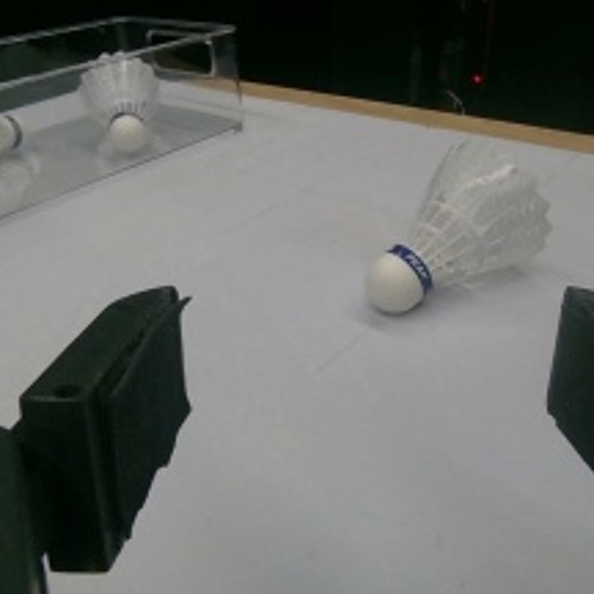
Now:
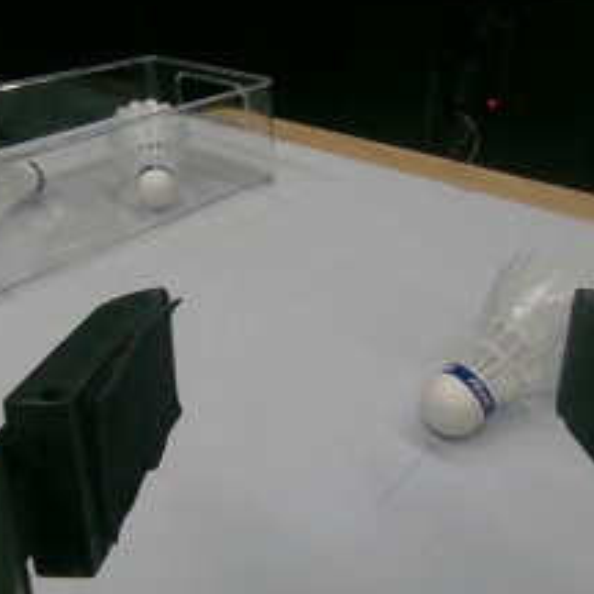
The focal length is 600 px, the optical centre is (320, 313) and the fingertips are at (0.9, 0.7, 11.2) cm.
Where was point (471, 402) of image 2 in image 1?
[410, 278]
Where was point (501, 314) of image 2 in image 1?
[436, 198]
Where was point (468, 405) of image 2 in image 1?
[408, 281]
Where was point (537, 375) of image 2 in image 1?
[470, 252]
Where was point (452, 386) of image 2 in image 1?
[393, 264]
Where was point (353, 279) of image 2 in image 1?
[313, 200]
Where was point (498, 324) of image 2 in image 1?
[433, 206]
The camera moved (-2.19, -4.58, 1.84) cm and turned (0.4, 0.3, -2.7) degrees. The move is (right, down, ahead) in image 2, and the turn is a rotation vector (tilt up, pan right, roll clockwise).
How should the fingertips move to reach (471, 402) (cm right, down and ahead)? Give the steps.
Match in image 1: (410, 278)
Lens distortion: small
Without the rotation = (410, 278) rotated by (-0.4, -0.3, 2.7) degrees = (408, 286)
Shift in y = 286 - 402 = -116 px
Pixels from centre = 286 - 313 = -27 px
Depth = (focal length * move down - pixels from centre * move ahead) / shift = (600 * (-4.58) - (-27) * 1.84) / (-116) = (-2748 - (-49.68)) / (-116) = -2698.32 / (-116) = 23.3 cm
Right of the camera = (x - centre x) * depth / focal length = (471 - 320) * 23.3 / 600 = 5.9 cm
Down from the camera = (y - centre y) * depth / focal length = (402 - 313) * 23.3 / 600 = 3.5 cm
From the fingertips = (right, down, depth) - fingertips = (5.9, 3.5, 23.3) - (0.9, 0.7, 11.2) = (5.0, 2.8, 12.1) cm
Is that point where the fingertips would close? no
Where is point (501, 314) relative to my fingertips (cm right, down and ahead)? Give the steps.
Match in image 1: (436, 198)
Lens distortion: small
Without the rotation = (436, 198) rotated by (-0.4, -0.3, 2.7) degrees = (438, 208)
Shift in y = 208 - 314 = -106 px
Pixels from centre = 208 - 313 = -105 px
Depth = (focal length * move down - pixels from centre * move ahead) / shift = (600 * (-4.58) - (-105) * 1.84) / (-106) = (-2748 - (-193.2)) / (-106) = -2554.8 / (-106) = 24.1 cm
Right of the camera = (x - centre x) * depth / focal length = (501 - 320) * 24.1 / 600 = 7.3 cm
Down from the camera = (y - centre y) * depth / focal length = (314 - 313) * 24.1 / 600 = 0.0 cm
From the fingertips = (right, down, depth) - fingertips = (7.3, 0.0, 24.1) - (0.9, 0.7, 11.2) = (6.4, -0.7, 12.9) cm
Is that point where the fingertips would close? no
